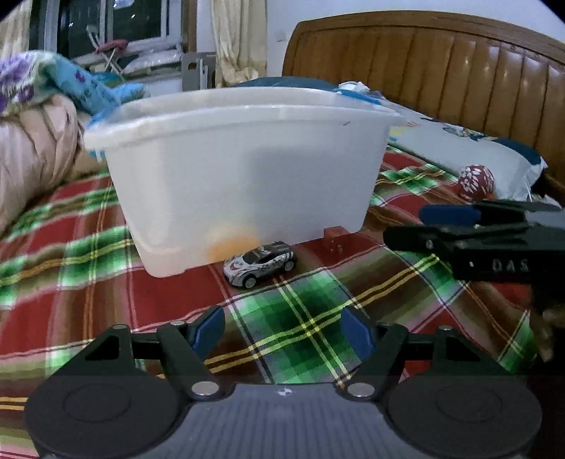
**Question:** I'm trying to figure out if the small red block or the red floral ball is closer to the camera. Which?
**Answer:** The small red block.

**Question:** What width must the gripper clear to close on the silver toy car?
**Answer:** 2.5 cm.

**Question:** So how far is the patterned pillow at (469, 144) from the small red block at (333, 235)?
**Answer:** 50.3 cm.

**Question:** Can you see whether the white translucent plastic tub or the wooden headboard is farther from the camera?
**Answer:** The wooden headboard.

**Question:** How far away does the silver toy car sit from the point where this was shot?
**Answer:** 19.8 cm.

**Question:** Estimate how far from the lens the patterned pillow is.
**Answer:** 45.8 cm.

